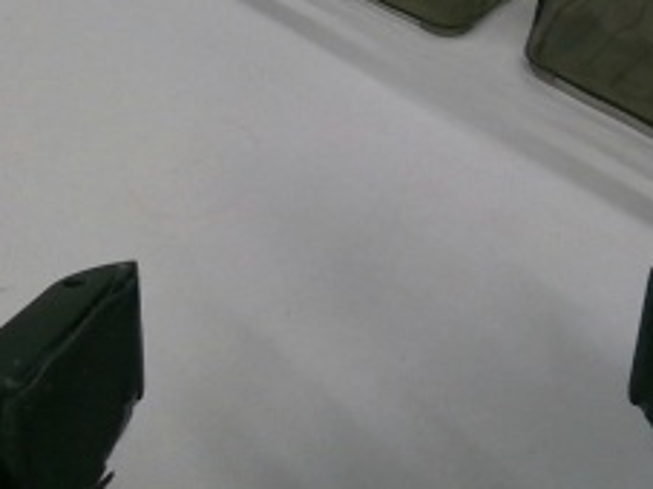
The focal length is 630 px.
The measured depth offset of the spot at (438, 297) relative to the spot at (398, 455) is 0.02 meters.
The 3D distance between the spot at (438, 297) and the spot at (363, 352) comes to 0.02 meters.
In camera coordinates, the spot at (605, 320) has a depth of 0.14 meters.
